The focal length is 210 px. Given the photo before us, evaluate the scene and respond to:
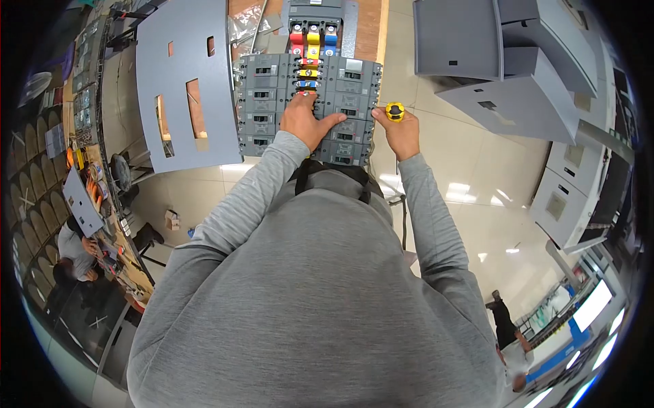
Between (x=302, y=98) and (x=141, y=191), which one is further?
(x=141, y=191)

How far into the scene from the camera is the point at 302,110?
0.330 m

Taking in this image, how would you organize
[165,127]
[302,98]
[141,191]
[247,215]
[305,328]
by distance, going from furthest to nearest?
1. [141,191]
2. [165,127]
3. [302,98]
4. [247,215]
5. [305,328]

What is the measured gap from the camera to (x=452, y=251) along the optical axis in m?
0.306

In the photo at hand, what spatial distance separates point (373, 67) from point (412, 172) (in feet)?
0.723

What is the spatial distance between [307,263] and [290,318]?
6.8cm

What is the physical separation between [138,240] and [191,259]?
95.12 inches

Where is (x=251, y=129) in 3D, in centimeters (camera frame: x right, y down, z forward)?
(-16.3, -14.3, 40.4)

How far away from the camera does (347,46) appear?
419mm

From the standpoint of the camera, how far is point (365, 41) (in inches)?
16.22

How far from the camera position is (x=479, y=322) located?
198mm

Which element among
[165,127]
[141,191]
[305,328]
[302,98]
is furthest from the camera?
[141,191]

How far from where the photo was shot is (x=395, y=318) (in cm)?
17.1

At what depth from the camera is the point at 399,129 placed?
369 mm

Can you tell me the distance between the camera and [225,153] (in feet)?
1.810

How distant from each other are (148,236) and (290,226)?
2.331m

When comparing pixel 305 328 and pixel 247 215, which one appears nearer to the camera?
pixel 305 328

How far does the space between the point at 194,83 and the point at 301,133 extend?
1.353 ft

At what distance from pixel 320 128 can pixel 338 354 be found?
13.18 inches

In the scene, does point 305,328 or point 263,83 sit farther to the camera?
point 263,83

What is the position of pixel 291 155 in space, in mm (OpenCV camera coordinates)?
(-62, -69, 336)

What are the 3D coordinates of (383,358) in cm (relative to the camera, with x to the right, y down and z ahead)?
(4.6, 13.5, 13.4)

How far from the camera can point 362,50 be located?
1.391ft
